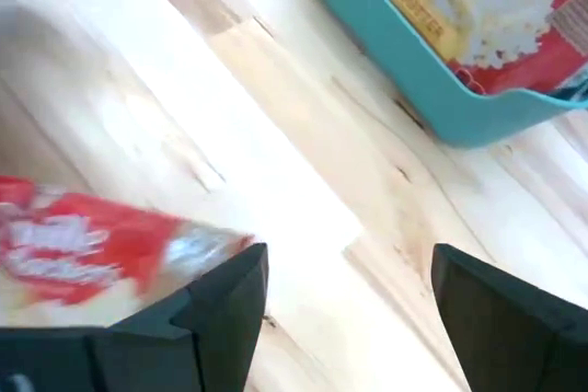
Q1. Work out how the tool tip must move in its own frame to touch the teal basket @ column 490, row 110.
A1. Should be 82 mm right, 34 mm up and 102 mm forward.

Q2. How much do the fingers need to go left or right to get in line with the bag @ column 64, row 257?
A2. Approximately 127 mm left.

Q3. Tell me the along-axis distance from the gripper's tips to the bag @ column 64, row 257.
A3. Around 45 mm forward.

